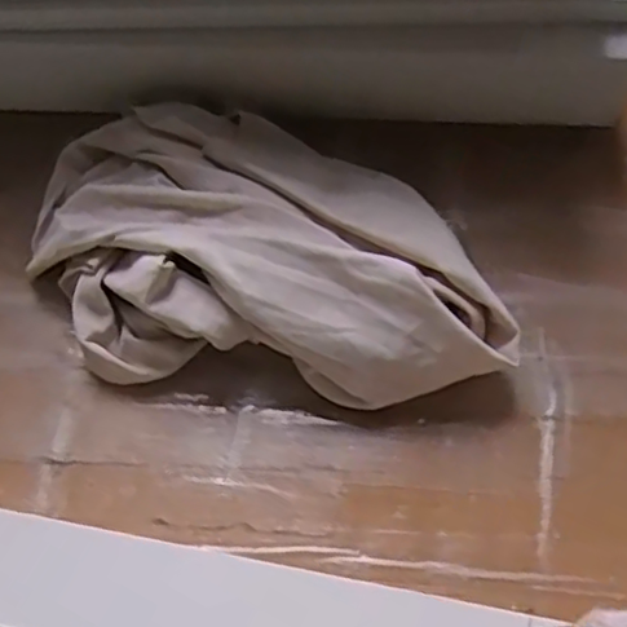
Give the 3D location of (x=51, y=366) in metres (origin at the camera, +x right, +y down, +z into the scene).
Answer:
(-0.115, 0.023, 0.348)

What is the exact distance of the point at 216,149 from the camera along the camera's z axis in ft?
1.215

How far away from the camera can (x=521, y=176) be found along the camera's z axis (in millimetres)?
401

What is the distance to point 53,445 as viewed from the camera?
0.330m

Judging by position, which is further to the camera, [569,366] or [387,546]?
[569,366]

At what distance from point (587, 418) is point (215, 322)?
0.155 meters

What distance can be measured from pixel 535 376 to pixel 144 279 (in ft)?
0.546

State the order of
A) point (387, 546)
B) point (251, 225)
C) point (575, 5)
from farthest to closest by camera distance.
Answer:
point (575, 5) → point (251, 225) → point (387, 546)

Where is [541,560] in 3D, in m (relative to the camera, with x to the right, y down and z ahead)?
(0.085, 0.092, 0.302)

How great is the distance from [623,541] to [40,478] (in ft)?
0.752

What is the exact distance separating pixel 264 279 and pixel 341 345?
41 mm

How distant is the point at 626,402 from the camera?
0.330 metres

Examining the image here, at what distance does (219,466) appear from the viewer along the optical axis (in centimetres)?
32.5

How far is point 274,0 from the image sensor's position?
400 mm

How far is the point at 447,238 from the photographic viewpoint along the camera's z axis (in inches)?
13.43

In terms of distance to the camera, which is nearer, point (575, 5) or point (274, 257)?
point (274, 257)

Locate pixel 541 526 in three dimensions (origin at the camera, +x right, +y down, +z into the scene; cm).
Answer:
(8.6, 8.1, 30.8)

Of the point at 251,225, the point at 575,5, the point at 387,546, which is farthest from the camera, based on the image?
the point at 575,5

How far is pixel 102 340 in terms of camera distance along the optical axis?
34.3 cm

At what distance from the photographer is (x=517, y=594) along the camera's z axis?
29.5cm

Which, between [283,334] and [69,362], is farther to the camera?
[69,362]

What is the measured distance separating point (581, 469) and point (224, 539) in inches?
5.59

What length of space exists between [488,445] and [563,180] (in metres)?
0.146
